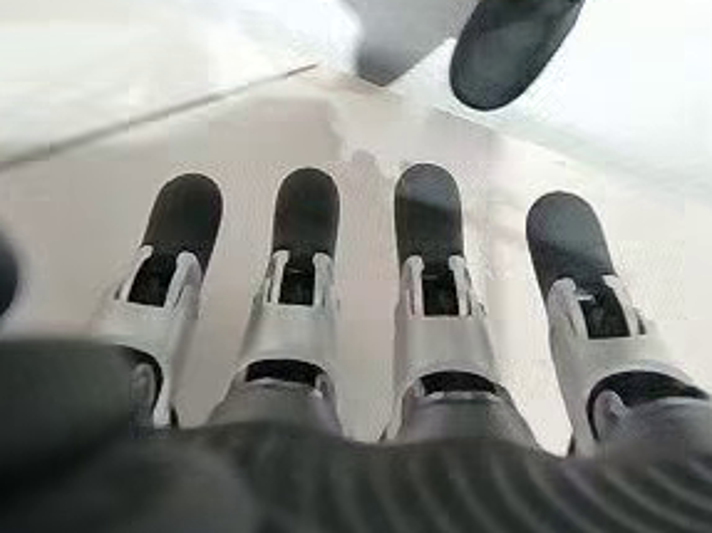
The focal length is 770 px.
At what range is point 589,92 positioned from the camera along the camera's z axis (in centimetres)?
54.8

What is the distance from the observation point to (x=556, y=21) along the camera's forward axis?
0.510 meters

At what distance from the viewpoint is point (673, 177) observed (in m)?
0.560

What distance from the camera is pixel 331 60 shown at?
1.793 feet

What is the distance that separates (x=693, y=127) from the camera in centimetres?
54.7
